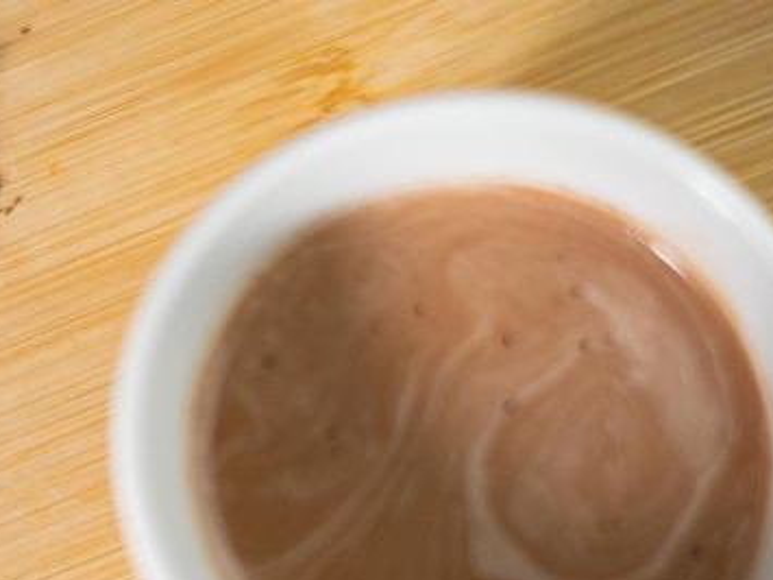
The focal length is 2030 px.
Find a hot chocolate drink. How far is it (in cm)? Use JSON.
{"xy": [484, 461], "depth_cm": 24.4}
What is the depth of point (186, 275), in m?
0.24
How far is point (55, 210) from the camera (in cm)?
27.6
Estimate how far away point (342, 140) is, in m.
0.24
